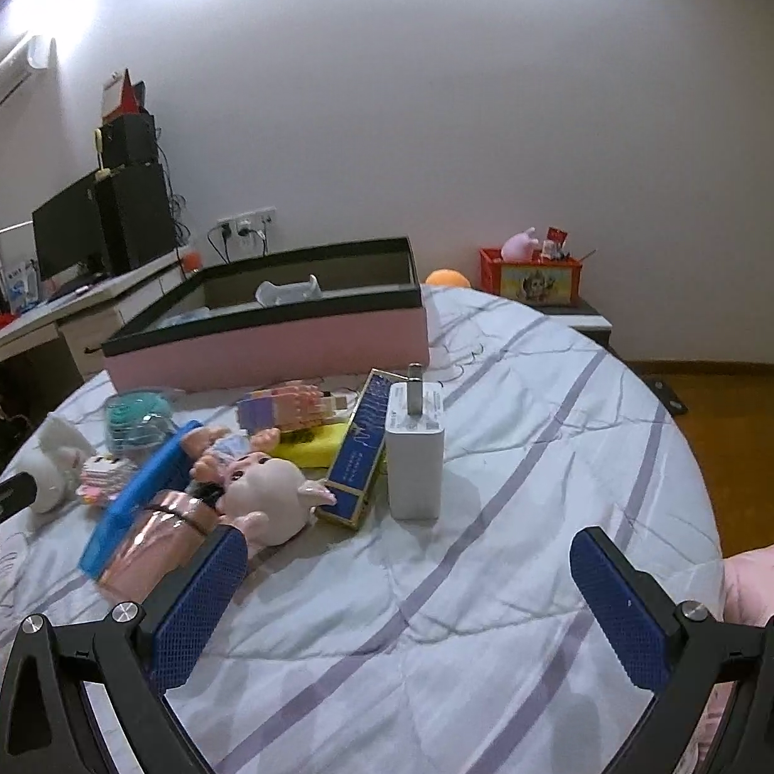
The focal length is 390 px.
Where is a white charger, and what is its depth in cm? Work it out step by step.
Pixel: (415, 430)
Edges: (385, 443), (443, 441)
Apparent size = sqrt((443 - 385)^2 + (443 - 441)^2) = 58 px
Actual size: about 2.2 cm
Distance = focal length * actual size / apparent size = 390 * 2.2 / 58 = 14.8 cm
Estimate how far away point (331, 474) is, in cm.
16.9
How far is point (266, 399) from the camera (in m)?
0.20
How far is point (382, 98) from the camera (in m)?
0.97
